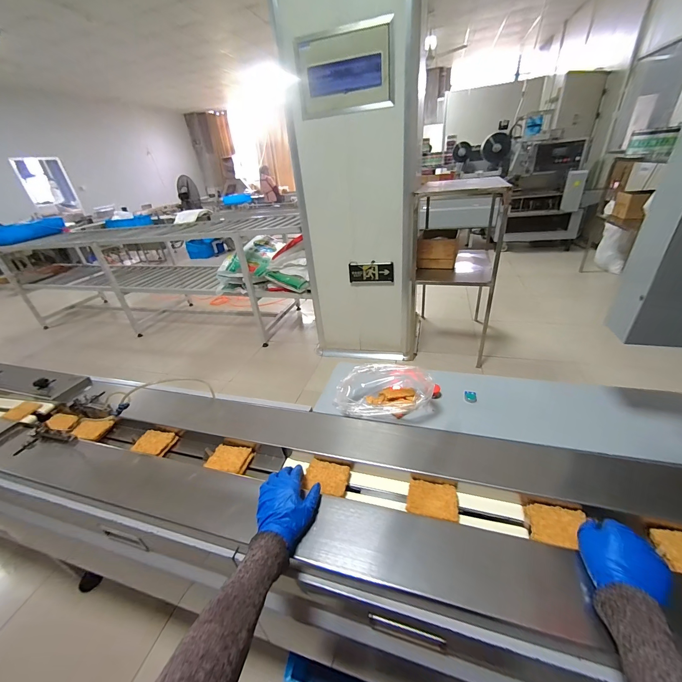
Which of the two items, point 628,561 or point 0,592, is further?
point 0,592

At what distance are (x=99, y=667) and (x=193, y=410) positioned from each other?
1.270 meters

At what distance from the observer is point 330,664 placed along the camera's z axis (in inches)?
34.06

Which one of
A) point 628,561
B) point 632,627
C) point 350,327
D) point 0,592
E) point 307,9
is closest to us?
point 632,627

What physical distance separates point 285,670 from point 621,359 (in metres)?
2.078

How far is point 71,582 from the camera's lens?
1.220 meters

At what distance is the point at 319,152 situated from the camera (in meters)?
1.769

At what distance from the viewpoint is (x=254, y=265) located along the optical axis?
2500 millimetres

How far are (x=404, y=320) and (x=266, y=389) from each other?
1429 millimetres

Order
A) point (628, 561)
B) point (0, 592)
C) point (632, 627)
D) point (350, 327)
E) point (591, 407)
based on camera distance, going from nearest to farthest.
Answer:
point (632, 627) → point (628, 561) → point (591, 407) → point (0, 592) → point (350, 327)

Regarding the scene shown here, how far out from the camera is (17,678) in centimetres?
105.2

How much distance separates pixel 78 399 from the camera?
86.9 centimetres

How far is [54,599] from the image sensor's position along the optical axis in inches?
46.08

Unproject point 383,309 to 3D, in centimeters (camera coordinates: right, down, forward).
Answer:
(31.6, -23.6, 220.2)

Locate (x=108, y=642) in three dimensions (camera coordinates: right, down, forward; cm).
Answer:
(-94.9, 123.0, 121.5)

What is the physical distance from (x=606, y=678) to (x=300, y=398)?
6.358ft

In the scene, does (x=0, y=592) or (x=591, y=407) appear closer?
(x=591, y=407)

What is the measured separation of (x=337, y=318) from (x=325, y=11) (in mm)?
1695

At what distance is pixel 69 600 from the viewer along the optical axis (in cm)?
118.5

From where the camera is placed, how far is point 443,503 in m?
0.564

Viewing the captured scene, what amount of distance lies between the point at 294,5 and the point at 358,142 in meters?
0.659

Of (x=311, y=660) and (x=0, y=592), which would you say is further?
(x=0, y=592)

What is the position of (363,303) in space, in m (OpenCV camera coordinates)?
(0.167, -0.283, 2.234)
